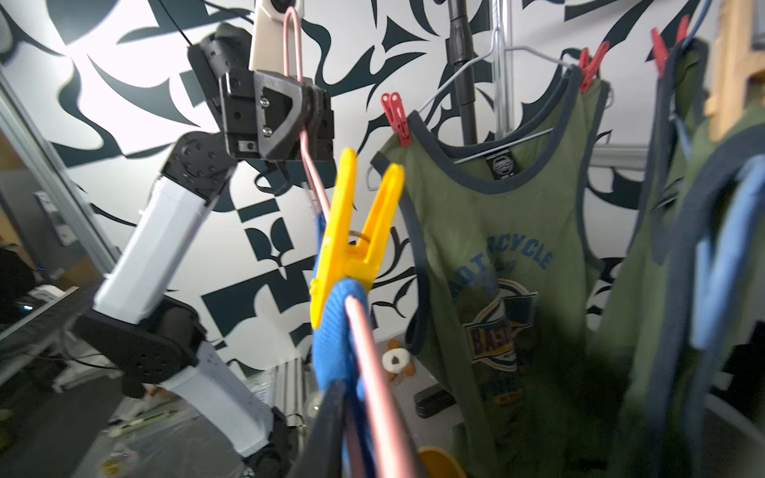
Input: Please state the horizontal and vertical adjustment that aligns the gripper's axis with the clothespin @ 391,100.
Output: 2.1 cm to the right; 8.6 cm up
Input: how far in front of the tool tip is the clothespin @ 391,100, along the approach
Output: About 24.3 cm
